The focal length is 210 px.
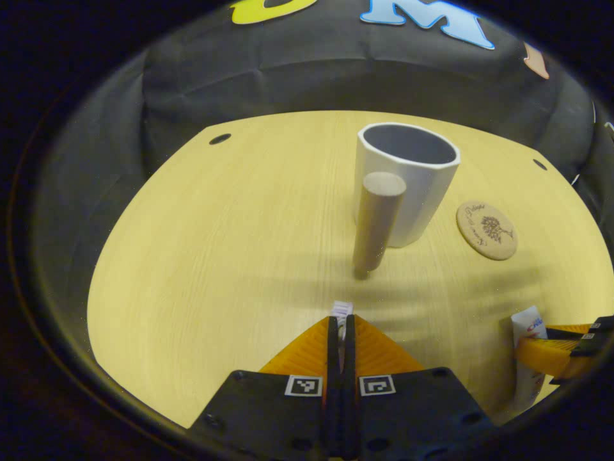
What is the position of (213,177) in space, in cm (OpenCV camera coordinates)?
(-16.4, -10.3, 31.3)

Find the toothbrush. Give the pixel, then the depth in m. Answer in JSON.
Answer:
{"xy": [342, 311], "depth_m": 0.153}

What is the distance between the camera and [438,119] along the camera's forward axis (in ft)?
1.331

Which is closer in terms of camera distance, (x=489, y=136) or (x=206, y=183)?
(x=206, y=183)

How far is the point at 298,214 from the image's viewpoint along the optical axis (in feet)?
0.761

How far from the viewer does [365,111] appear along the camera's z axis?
17.62 inches

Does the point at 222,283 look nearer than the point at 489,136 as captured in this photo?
Yes

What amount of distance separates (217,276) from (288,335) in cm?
10.0

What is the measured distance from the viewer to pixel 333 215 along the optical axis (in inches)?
8.81

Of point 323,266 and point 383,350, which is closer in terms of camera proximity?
point 383,350

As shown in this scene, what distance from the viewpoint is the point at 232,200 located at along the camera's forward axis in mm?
265

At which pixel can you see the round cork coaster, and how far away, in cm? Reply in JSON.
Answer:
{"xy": [486, 221], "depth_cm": 17.7}

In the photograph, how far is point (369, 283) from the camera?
0.168m

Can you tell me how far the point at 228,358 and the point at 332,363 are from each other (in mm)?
118

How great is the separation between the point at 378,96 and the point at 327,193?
43.9cm

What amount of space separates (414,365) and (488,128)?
728mm

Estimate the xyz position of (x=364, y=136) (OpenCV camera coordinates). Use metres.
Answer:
(0.045, -0.088, 0.145)

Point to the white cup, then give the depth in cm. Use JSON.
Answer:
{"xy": [409, 176], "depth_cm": 11.9}

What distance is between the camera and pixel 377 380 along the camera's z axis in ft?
0.188

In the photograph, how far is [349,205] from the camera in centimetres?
23.1
